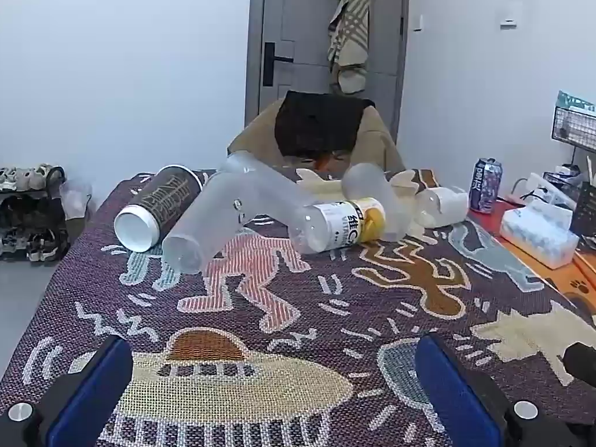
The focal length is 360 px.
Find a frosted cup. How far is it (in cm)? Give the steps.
Pixel: (225, 204)
Edges: (190, 205), (227, 241)
Apparent span = √((227 - 190)² + (241 - 205)²) = 52 px
True span ≈ 6.6 cm
Depth = focal length × true span / apparent span = 360 × 6.6 / 52 = 45.7 cm
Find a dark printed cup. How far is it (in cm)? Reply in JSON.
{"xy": [171, 191], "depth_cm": 47.5}
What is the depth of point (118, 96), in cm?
164.1
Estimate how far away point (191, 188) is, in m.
0.508
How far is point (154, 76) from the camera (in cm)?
163.7
